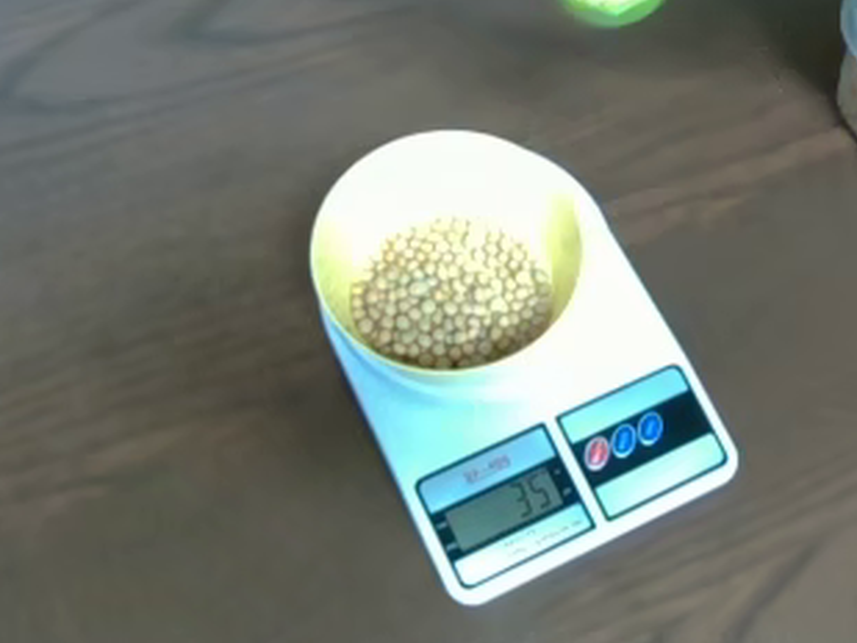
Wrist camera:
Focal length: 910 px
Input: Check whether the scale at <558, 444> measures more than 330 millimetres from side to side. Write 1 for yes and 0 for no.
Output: 0
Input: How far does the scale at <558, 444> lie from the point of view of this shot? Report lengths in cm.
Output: It's 42.4 centimetres away.
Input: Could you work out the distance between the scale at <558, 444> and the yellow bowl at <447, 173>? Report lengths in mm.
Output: Somewhere around 136 millimetres.
